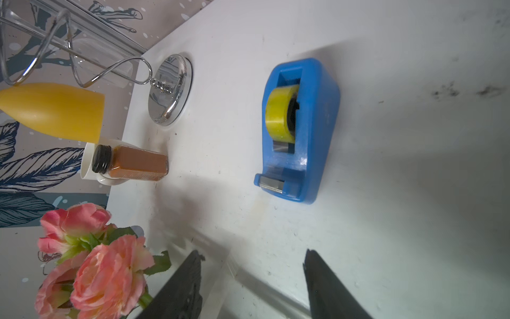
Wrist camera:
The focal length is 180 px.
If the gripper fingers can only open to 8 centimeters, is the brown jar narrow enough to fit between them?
Yes.
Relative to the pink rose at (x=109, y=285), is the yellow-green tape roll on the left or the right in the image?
Right.
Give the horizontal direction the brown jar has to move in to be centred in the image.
Right.
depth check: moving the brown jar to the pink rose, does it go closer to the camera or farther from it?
Closer.
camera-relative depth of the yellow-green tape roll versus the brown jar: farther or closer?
Closer.
